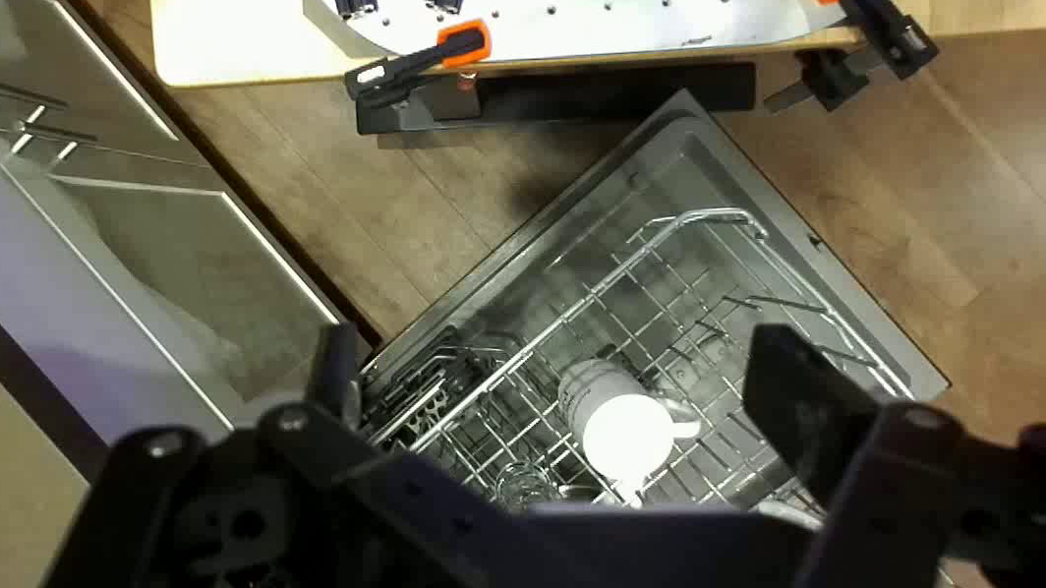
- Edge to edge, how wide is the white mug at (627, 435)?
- Edge to edge, the white mug at (627, 435) spans 3.2 inches.
